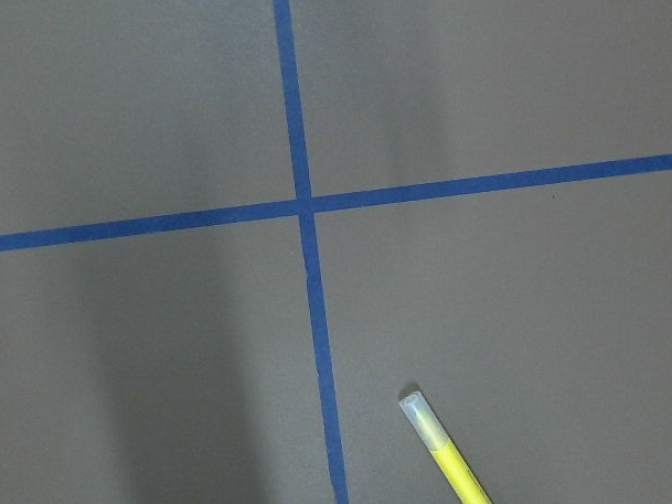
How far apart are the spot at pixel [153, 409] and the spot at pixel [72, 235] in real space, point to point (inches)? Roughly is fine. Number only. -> 5
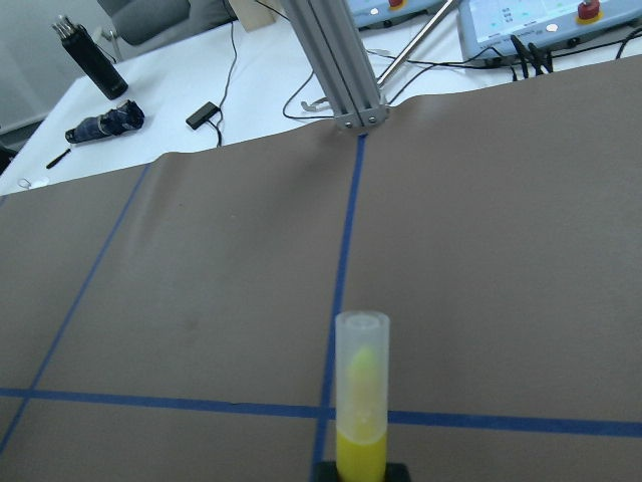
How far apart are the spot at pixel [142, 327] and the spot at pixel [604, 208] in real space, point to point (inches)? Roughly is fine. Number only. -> 22
